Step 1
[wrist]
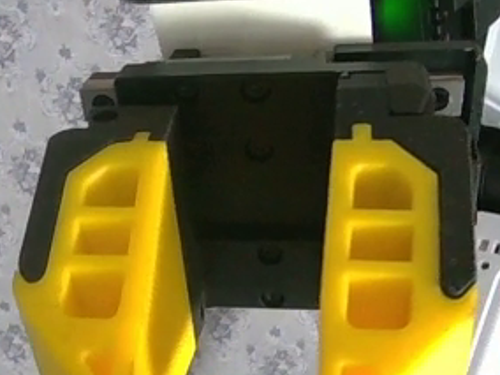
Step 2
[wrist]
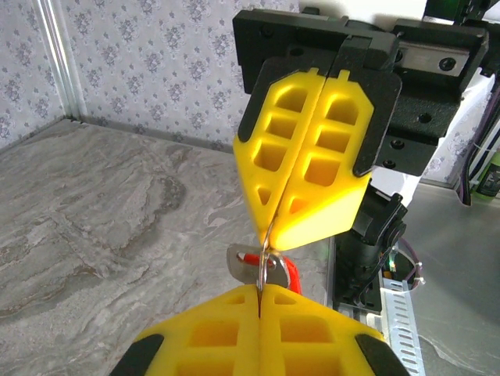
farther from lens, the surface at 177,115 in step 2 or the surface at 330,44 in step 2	surface at 177,115 in step 2
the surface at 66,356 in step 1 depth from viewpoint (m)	0.112
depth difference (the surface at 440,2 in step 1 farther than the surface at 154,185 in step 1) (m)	0.128
